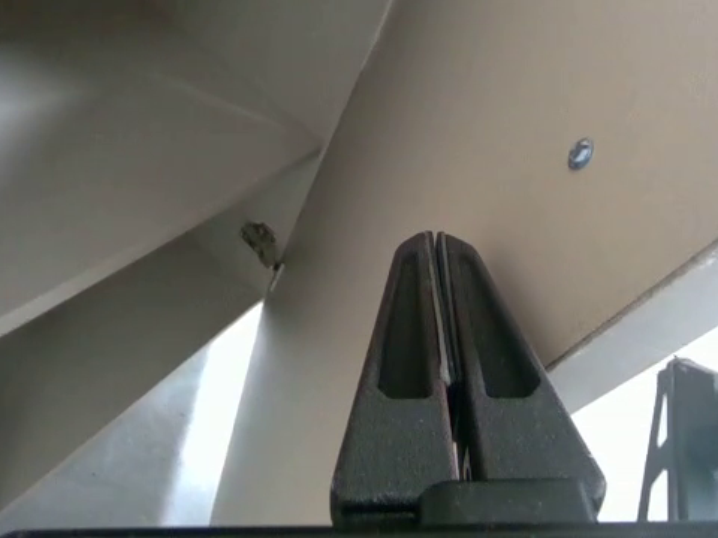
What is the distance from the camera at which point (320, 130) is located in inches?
18.03

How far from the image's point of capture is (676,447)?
0.36 meters

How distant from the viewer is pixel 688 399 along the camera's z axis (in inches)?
14.91

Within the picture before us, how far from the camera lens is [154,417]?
2.151ft

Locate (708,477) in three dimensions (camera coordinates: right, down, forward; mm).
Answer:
(266, 159, 347)

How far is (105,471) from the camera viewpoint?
0.60 metres

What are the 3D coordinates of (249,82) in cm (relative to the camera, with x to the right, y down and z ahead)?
(-10.1, -17.3, 46.7)

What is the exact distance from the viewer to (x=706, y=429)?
0.37 metres

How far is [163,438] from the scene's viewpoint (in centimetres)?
64.5

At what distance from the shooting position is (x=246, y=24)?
43.0cm

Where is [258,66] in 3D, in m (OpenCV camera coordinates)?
(-0.090, -0.183, 0.452)

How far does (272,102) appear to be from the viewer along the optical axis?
1.536 feet
